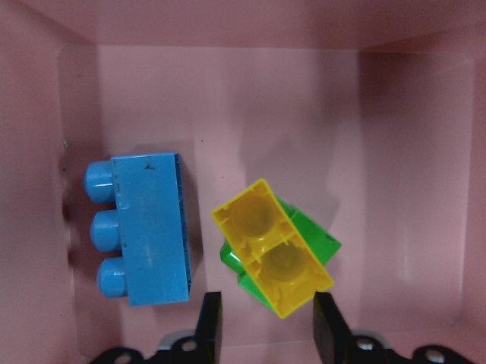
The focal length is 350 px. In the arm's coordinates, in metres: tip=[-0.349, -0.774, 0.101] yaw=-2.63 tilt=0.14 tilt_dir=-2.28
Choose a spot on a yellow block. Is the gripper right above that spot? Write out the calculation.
Yellow block: at (274, 253)
Spot straight below the gripper: (260, 285)
Offset right in the image ≈ 0.009 m
Offset up in the image ≈ 0.016 m
Image right, in the arm's axes = (cos(yaw), sin(yaw)) = (cos(-2.63), sin(-2.63)) = (-0.872, -0.490)
Image up, in the arm's axes = (-sin(yaw), cos(yaw)) = (0.490, -0.872)
Move = offset right * image right + offset up * image up = 0.009 * (-0.872, -0.490) + 0.016 * (0.490, -0.872) = (0.000, -0.018) m
Target = tip + move = (-0.349, -0.774) + (0.000, -0.018) = (-0.349, -0.792) m
Distance to move = sqrt(0.000^2 + (-0.018)^2) = 0.018 m
Lined up (within 0.02 m)? 0.018 < 0.02, so yes
